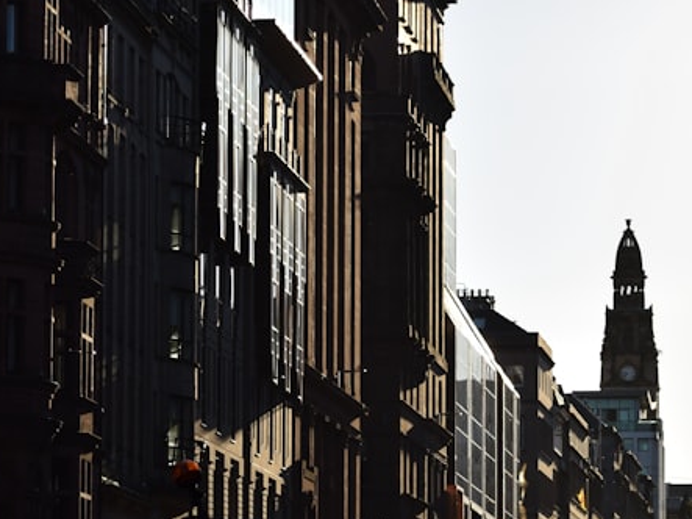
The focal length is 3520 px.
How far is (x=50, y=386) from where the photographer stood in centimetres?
7896

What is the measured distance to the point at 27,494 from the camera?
77.2 meters

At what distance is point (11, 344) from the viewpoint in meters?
78.1

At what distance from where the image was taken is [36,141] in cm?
7920

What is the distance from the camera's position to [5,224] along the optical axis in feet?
257

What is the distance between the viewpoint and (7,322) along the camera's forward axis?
7791 centimetres

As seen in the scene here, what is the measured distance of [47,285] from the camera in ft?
260

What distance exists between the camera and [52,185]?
3139 inches
